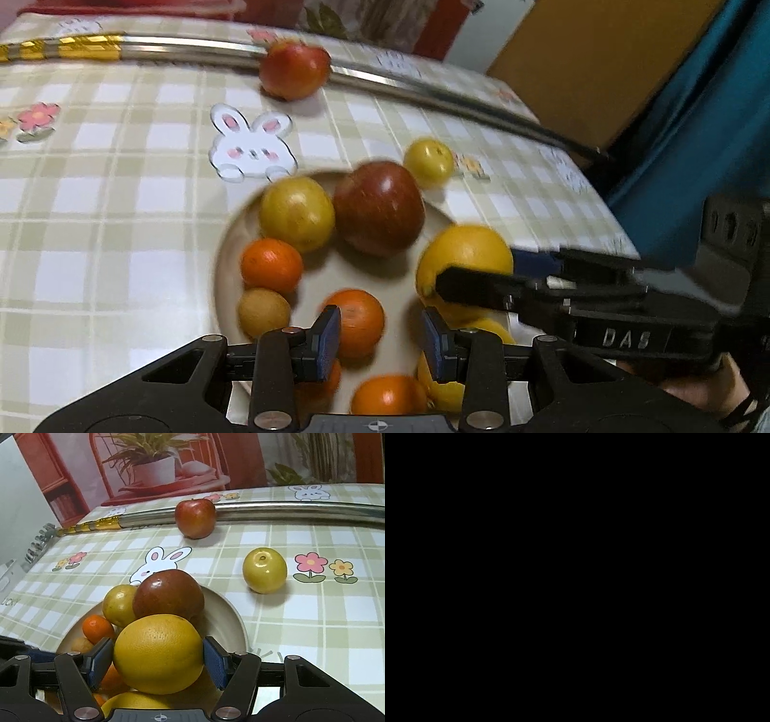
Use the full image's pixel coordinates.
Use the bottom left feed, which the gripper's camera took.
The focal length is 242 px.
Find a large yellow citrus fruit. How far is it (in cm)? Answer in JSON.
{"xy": [158, 651], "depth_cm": 11.8}
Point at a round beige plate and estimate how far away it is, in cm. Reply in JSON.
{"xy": [235, 618], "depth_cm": 19.5}
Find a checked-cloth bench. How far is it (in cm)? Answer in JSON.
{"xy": [329, 618], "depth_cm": 18.3}
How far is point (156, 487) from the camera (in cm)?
74.2
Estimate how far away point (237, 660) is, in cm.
9.7
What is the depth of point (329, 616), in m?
0.184
